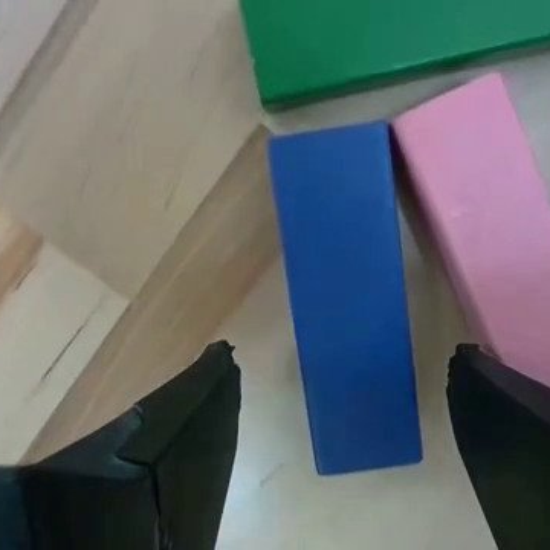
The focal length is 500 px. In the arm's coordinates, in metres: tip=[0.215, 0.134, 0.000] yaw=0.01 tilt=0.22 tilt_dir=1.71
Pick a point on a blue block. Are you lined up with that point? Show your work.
Blue block: at (341, 291)
Spot straight below the gripper: (346, 365)
Error right in the picture ≈ -0.001 m
Error up in the picture ≈ 0.018 m
Picture right, in the arm's axes = (cos(yaw), sin(yaw)) = (cos(0.01), sin(0.01)) = (1.000, 0.010)
Picture up, in the arm's axes = (-sin(yaw), cos(yaw)) = (-0.010, 1.000)
Move = error right × picture right + error up × picture up = -0.001 × (1.000, 0.010) + 0.018 × (-0.010, 1.000) = (-0.001, 0.018) m
New position = tip + move = (0.215, 0.134) + (-0.001, 0.018) = (0.214, 0.152) m
Distance to move = √((-0.001)² + 0.018²) = 0.018 m
Lined up (within 0.02 m)? 0.018 < 0.02, so yes
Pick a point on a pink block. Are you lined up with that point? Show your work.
Pink block: at (503, 229)
Spot straight below the gripper: (346, 365)
Error right in the picture ≈ 0.031 m
Error up in the picture ≈ 0.031 m
Picture right, in the arm's axes = (cos(yaw), sin(yaw)) = (cos(0.01), sin(0.01)) = (1.000, 0.010)
Picture up, in the arm's axes = (-sin(yaw), cos(yaw)) = (-0.010, 1.000)
Move = error right × picture right + error up × picture up = 0.031 × (1.000, 0.010) + 0.031 × (-0.010, 1.000) = (0.031, 0.031) m
New position = tip + move = (0.215, 0.134) + (0.031, 0.031) = (0.246, 0.165) m
Distance to move = √(0.031² + 0.031²) = 0.044 m
Lined up (within 0.02 m)? 0.044 ≥ 0.02, so no
